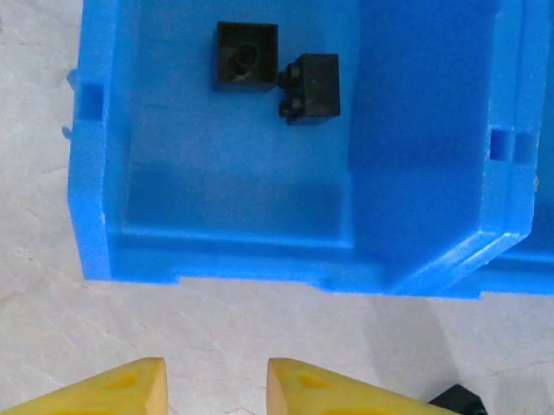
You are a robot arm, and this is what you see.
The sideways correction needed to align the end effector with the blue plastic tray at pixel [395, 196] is 9 centimetres to the right.
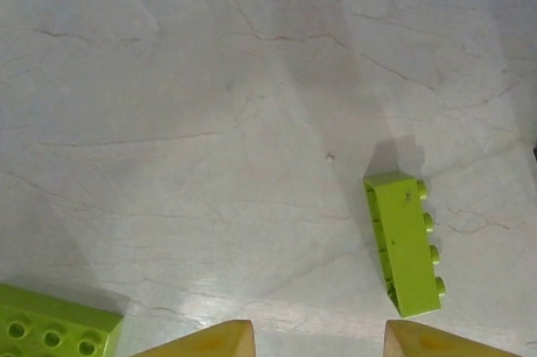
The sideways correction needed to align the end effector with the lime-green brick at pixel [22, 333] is 14 centimetres to the left.
